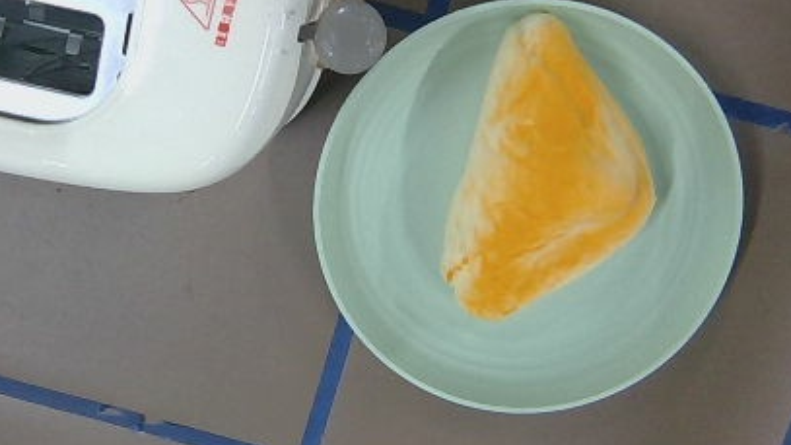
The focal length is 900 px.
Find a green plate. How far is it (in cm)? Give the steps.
Location: (578, 346)
Edge pixels: (315, 205), (741, 205)
Size in the image = 741 - 315 = 426 px
Actual size ~ 20.0 cm
Distance = focal length * actual size / size in the image = 900 * 20.0 / 426 = 42.3 cm
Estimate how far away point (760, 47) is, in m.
0.425
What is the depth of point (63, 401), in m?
0.471
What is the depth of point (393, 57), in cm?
41.6
